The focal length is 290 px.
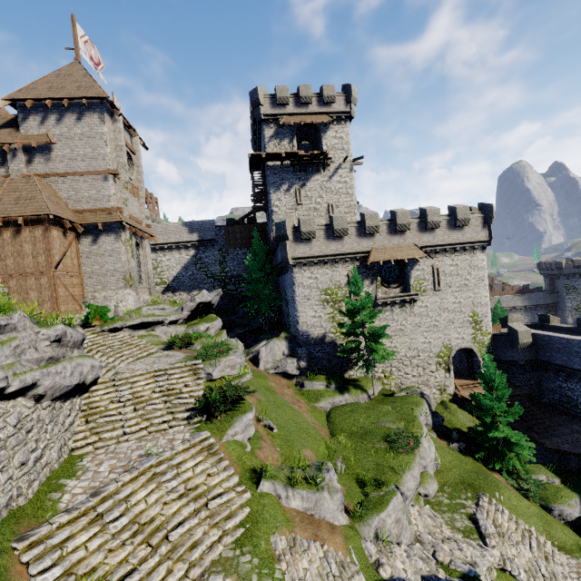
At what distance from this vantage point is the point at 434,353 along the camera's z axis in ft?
92.9

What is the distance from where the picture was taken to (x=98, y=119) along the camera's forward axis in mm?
21578

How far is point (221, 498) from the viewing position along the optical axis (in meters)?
9.30

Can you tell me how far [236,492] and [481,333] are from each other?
93.2 feet

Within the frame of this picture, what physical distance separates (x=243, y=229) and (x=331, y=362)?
862 inches

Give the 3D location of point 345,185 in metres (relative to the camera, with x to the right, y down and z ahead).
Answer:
(6.17, -11.79, 32.66)

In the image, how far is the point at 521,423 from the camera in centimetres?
2516

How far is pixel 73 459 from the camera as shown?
10250 mm

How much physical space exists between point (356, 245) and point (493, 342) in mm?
17263

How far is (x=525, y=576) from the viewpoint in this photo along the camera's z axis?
12.9m

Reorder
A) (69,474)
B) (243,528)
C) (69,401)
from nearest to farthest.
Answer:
(243,528) → (69,474) → (69,401)

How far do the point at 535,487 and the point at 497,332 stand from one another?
47.9 feet

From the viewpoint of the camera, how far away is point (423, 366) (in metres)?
27.9

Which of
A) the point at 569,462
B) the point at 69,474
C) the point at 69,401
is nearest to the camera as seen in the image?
the point at 69,474

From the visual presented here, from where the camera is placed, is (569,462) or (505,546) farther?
(569,462)

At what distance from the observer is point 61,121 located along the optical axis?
2130 cm

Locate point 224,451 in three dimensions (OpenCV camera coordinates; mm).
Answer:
(-2535, 6206, 11188)

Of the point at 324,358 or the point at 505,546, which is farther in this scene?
the point at 324,358

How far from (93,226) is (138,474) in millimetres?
18996

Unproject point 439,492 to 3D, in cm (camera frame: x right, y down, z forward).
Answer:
(884, 1196, 1720)

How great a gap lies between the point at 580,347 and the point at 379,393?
17.0m

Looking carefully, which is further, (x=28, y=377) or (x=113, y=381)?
(x=113, y=381)

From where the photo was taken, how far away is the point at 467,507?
1616cm
